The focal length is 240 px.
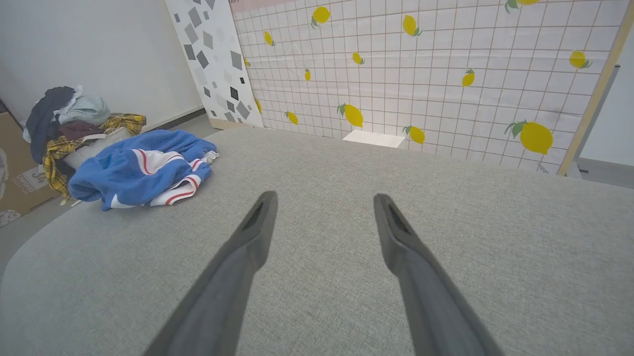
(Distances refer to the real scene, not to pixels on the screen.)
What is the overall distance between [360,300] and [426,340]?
0.150 meters

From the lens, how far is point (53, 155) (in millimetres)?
1075

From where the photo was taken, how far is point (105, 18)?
139.9 cm

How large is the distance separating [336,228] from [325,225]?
1.3cm

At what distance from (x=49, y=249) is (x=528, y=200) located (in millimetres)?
623

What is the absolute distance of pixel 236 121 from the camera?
1487mm

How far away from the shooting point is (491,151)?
0.759m

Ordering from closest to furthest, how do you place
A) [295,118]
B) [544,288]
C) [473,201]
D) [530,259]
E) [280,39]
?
[544,288] → [530,259] → [473,201] → [280,39] → [295,118]

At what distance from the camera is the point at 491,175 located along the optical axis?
0.314 meters

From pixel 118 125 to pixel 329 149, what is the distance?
136.6cm

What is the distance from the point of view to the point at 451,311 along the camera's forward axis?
0.199ft

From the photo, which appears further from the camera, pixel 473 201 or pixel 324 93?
pixel 324 93

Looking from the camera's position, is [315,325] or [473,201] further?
[473,201]

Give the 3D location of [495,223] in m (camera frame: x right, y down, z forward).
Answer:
(0.178, 0.048, 0.243)

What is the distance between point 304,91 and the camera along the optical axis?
105.9 cm

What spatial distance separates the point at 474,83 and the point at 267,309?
789mm

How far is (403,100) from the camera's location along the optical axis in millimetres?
835

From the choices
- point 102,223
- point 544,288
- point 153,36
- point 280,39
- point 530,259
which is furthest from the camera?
point 153,36

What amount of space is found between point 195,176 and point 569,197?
18.58 inches

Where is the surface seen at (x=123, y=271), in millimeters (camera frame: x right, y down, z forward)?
(-220, 108, 268)

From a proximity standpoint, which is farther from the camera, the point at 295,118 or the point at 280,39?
the point at 295,118

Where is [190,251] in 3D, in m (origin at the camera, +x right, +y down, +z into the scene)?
(-0.142, 0.085, 0.271)

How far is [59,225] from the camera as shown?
0.380 m
